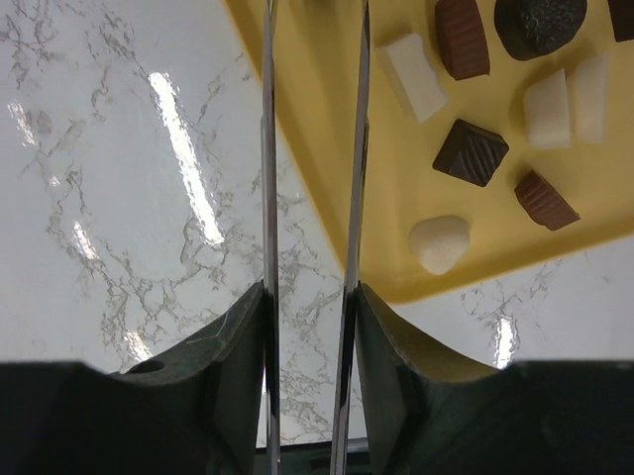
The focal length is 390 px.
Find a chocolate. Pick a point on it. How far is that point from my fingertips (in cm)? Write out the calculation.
Where the fingertips would meet: at (310, 292), depth: about 14.9 cm
Chocolate: at (472, 152), depth: about 18.3 cm
Ahead = object depth - fingertip depth = 18.3 - 14.9 = 3.4 cm
Right of the fingertips: about 7.6 cm
Down from the fingertips: about -6.1 cm
Straight-line distance = sqrt(ahead^2 + right^2 + down^2) = sqrt(3.4^2 + 7.6^2 + (-6.1)^2) = 10.3 cm
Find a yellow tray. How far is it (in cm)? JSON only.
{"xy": [318, 32], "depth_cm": 17.2}
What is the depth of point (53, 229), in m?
0.222
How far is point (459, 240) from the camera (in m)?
0.207
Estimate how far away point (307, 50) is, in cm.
17.5
